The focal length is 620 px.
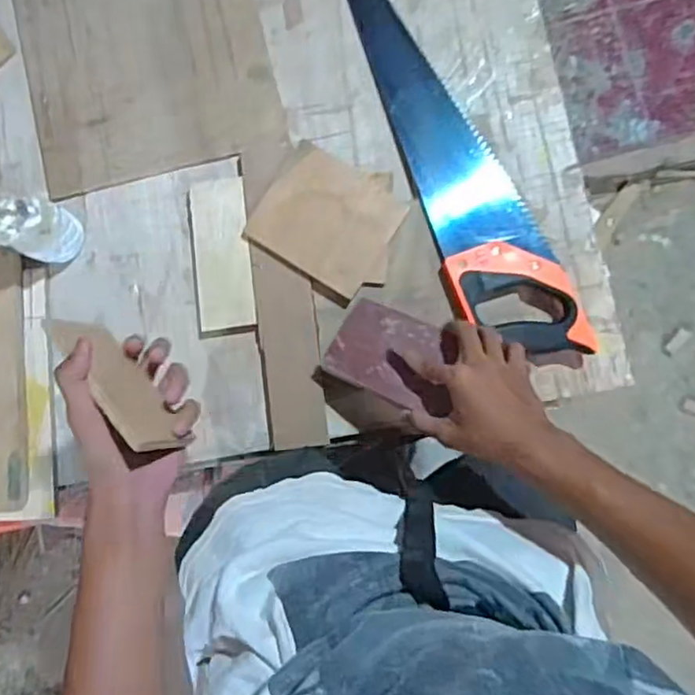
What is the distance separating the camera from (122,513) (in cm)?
43.2

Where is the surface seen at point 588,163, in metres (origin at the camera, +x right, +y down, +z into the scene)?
(0.478, -0.378, 1.285)

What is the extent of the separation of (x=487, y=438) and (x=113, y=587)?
0.309 m

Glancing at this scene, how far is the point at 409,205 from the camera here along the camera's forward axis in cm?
68.7

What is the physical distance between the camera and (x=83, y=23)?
69.9 cm

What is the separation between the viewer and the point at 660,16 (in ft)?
4.158

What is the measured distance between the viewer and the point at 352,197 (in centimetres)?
68.3

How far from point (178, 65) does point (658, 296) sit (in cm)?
111.1

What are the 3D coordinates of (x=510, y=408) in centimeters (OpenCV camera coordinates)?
(13.1, 4.8, 53.7)

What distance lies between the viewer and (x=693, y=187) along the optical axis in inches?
53.72

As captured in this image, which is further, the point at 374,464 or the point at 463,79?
the point at 374,464

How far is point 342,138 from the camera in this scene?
0.702 m

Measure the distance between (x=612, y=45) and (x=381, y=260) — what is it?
0.922m

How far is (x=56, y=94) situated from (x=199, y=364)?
377 mm

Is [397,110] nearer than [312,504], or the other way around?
[312,504]

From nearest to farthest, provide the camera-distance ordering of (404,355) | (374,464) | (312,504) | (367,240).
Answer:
(312,504) < (404,355) < (367,240) < (374,464)

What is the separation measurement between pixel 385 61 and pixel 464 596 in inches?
22.19

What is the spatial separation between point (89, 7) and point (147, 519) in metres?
0.625

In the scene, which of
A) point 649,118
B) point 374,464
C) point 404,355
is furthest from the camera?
point 649,118

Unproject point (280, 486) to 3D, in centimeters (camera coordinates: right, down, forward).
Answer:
(-6.4, 12.3, 56.8)

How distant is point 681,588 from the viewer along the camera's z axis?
432 mm

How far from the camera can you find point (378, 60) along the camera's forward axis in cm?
70.5
